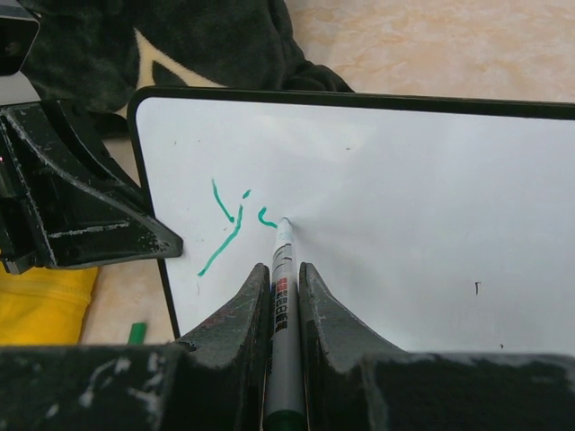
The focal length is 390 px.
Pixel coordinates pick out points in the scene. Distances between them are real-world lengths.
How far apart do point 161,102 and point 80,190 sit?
0.078m

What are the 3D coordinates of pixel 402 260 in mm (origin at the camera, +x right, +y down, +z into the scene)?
(55, 22, 183)

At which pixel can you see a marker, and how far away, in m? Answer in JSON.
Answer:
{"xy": [282, 238], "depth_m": 0.179}

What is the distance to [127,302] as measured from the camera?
36.4cm

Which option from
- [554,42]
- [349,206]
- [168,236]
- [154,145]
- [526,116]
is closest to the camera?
[526,116]

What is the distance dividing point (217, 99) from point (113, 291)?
261 millimetres

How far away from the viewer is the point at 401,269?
0.609 feet

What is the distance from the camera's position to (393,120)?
155mm

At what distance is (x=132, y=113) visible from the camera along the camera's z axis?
217 millimetres

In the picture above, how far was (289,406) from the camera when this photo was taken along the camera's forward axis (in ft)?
0.258

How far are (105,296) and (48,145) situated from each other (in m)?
0.190

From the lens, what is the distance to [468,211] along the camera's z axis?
0.158 metres

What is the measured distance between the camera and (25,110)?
22.2 cm

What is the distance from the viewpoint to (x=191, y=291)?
0.268m

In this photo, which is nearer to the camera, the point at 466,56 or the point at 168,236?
the point at 168,236

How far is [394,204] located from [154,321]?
10.34 inches

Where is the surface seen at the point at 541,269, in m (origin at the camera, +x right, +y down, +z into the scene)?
(0.104, 0.022, 0.155)

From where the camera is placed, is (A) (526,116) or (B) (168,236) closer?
(A) (526,116)
